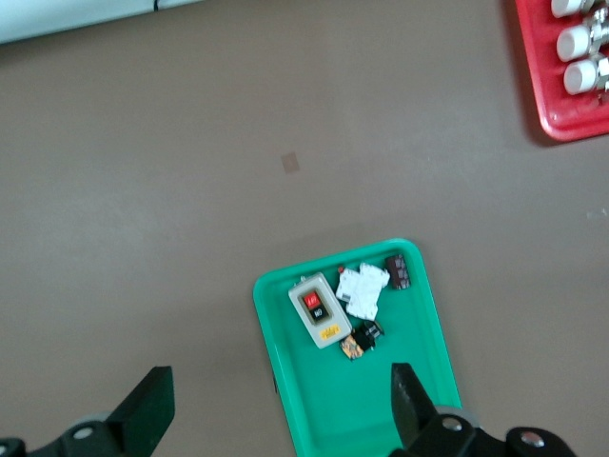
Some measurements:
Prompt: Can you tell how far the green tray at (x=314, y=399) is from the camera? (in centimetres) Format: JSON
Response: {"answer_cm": 59.5}

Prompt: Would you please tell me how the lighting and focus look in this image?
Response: The lighting is fairly even and the image is reasonably clear, though a little soft.

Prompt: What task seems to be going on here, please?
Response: Probably picking or sorting small parts in trays

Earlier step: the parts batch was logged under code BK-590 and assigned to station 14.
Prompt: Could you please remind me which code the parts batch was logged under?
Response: BK-590

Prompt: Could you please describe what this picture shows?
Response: A view from above of a grey-brown surface with a green tray holding a grey box with a red and black switch and a few small parts, part of a red tray with white-capped metal items at the top right, and black gripper fingers at the bottom edge.

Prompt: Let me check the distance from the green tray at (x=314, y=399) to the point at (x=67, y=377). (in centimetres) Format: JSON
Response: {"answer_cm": 42.4}

